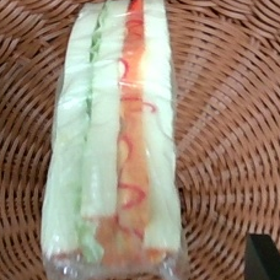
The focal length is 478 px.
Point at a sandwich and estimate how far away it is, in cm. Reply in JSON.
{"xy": [116, 144], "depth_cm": 18.5}
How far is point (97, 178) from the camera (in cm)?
17.4
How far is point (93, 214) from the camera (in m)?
0.165
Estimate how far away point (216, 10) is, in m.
0.271
